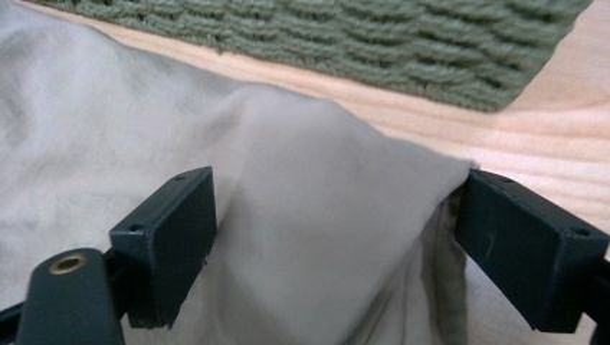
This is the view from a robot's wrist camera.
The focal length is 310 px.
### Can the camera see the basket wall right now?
Yep

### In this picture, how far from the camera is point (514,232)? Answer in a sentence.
The camera sees point (514,232) at a depth of 7.2 cm.

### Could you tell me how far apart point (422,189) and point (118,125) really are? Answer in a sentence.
The distance of point (422,189) from point (118,125) is about 10.6 cm.

